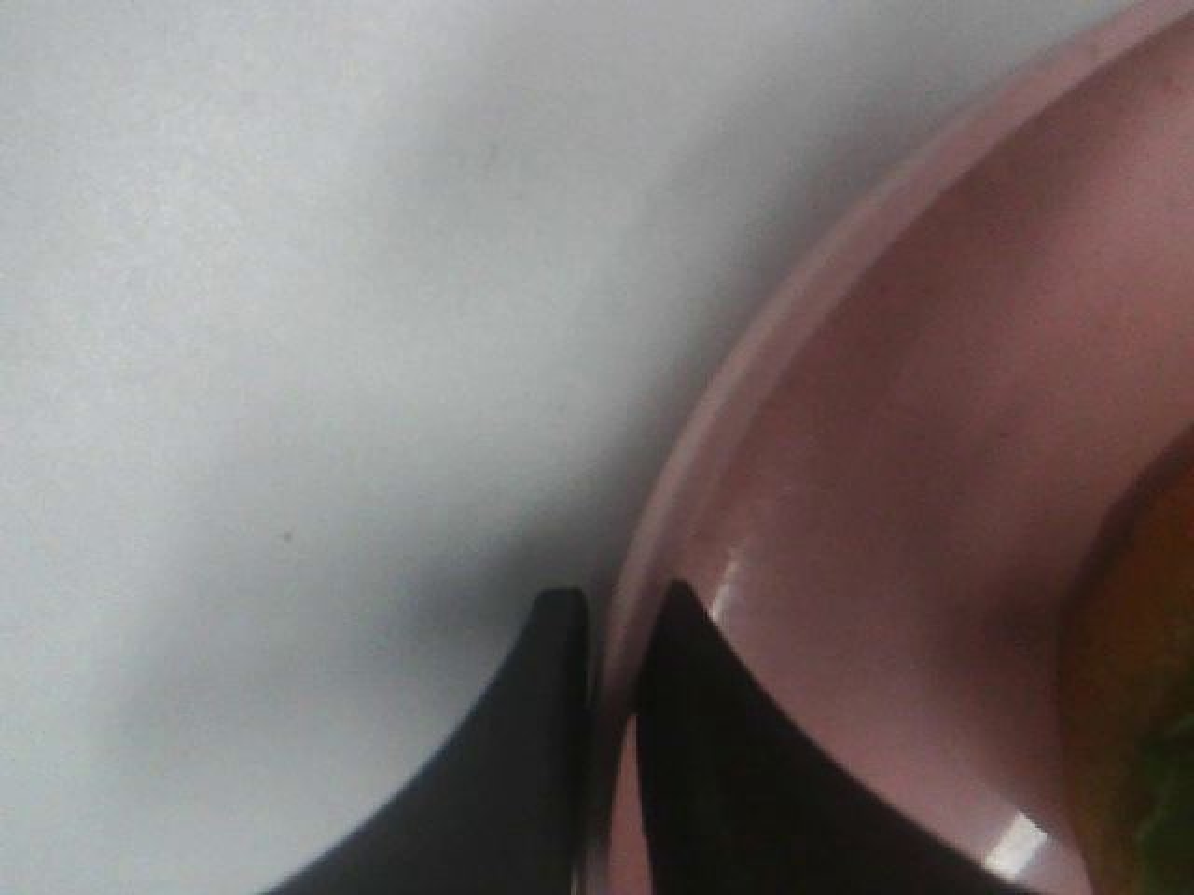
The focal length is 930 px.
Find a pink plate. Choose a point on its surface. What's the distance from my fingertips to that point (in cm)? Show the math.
Where the fingertips would meet: at (599, 657), depth ≈ 12.0 cm
Pink plate: at (898, 470), depth ≈ 12.7 cm
Forward = object depth − fingertip depth = 12.7 − 12.0 = 0.7 cm
Right of the fingertips ≈ 4.1 cm
Down from the fingertips ≈ -2.4 cm
Total distance = √(forward² + right² + down²) = √(0.7² + 4.1² + (-2.4)²) = 4.8 cm
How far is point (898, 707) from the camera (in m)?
0.137
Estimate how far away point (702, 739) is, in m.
0.082
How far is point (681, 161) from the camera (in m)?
0.114
